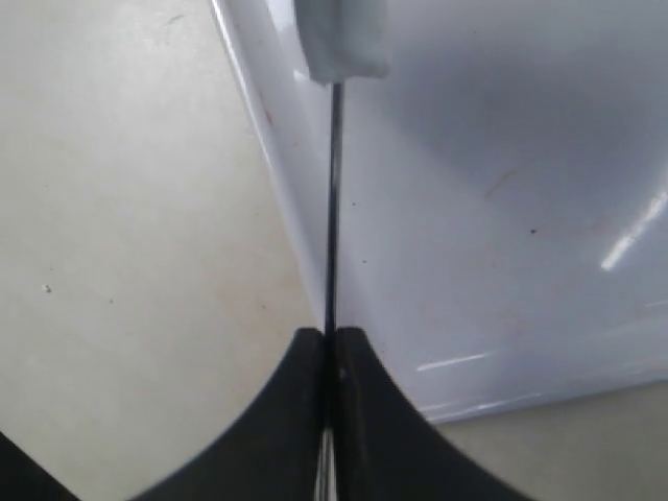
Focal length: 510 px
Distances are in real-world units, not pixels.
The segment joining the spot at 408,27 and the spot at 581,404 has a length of 143 mm.
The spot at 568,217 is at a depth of 170 mm.
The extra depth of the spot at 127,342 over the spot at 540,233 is 72 mm.
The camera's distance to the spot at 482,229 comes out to 181 mm.
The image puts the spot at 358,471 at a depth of 66 mm.
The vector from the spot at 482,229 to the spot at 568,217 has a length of 27 mm.
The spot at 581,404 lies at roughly 172 mm from the camera.
